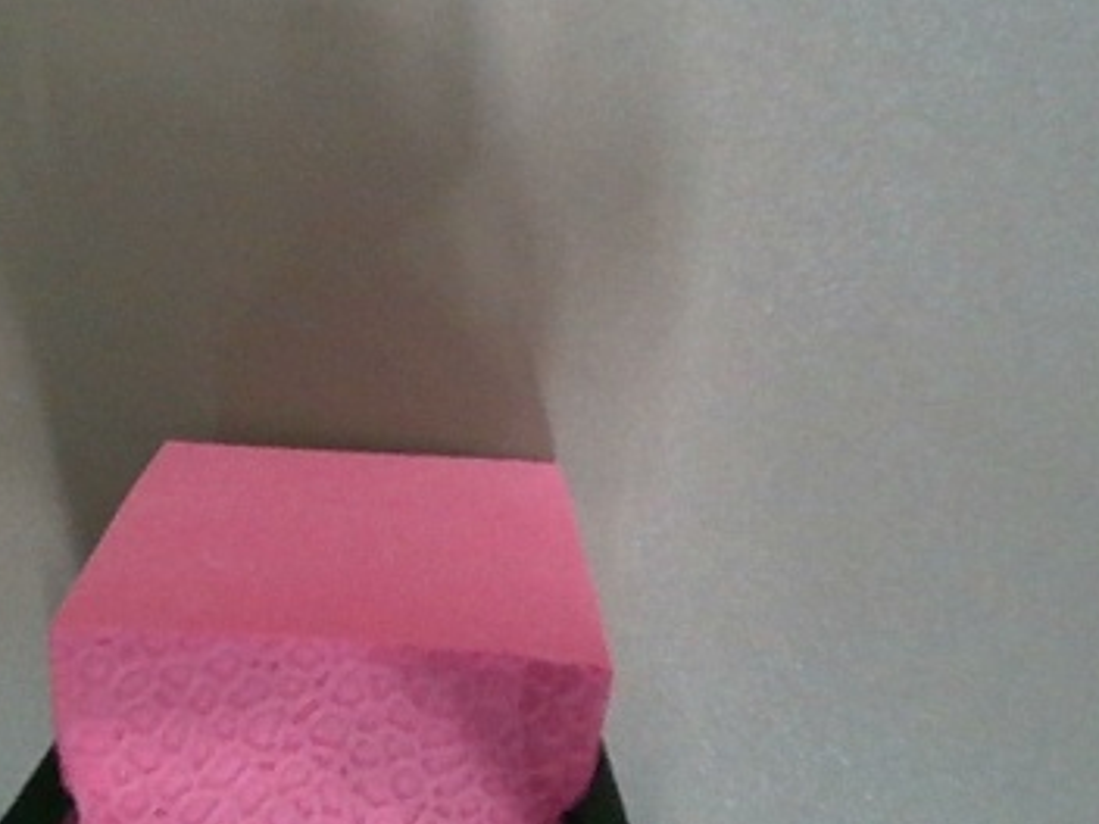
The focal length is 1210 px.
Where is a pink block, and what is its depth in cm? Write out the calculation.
Location: (332, 672)
Endpoints: (64, 769), (591, 769)
Span in the image = 591 - 64 = 527 px
Real span ≈ 5.6 cm
Distance from the camera = focal length * real span / span in the image = 1210 * 5.6 / 527 = 12.9 cm
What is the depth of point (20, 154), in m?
0.172
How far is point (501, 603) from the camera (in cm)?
13.4
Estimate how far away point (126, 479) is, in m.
0.187
